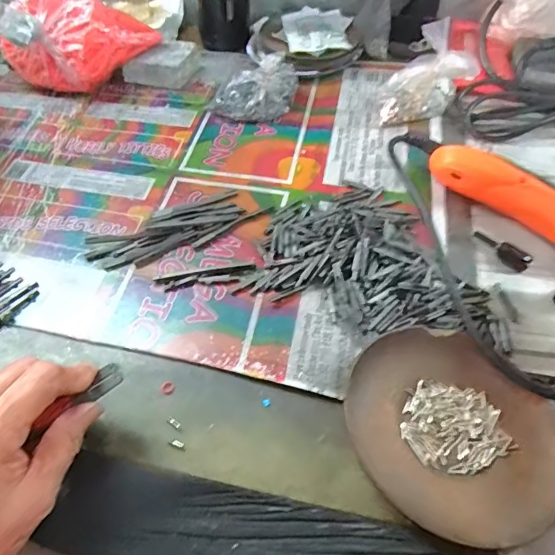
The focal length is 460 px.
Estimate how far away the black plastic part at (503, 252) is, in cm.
34.7
